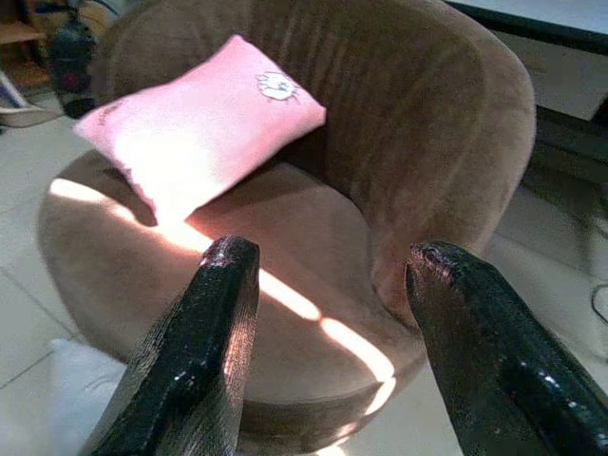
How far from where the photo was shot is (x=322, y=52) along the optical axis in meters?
0.777

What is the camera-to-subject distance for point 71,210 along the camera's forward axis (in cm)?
66.3

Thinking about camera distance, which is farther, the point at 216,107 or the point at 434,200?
the point at 216,107

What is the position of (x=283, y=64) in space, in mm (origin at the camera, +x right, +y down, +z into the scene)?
(-46, -340, 812)

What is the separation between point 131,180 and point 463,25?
0.620 meters

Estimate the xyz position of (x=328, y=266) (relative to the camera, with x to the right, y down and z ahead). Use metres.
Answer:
(0.038, 0.069, 0.637)

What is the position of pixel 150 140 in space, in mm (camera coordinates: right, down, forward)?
(-248, -136, 615)

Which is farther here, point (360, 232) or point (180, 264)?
point (360, 232)

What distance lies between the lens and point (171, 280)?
1.852ft

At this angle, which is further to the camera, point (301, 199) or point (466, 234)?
point (301, 199)

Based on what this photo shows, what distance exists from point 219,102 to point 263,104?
0.253ft

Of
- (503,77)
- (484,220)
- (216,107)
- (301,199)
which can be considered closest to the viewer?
(484,220)

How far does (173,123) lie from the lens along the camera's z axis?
633 millimetres

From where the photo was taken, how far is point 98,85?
2.711 feet

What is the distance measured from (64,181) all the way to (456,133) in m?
0.703

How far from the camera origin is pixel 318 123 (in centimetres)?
77.1

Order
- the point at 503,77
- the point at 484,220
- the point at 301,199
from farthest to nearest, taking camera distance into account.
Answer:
the point at 301,199 → the point at 503,77 → the point at 484,220

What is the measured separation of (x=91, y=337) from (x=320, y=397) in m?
0.353

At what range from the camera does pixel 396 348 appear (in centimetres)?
56.5

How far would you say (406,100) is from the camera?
0.669 meters

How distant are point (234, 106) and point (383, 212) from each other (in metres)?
0.317

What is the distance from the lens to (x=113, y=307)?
54.5cm
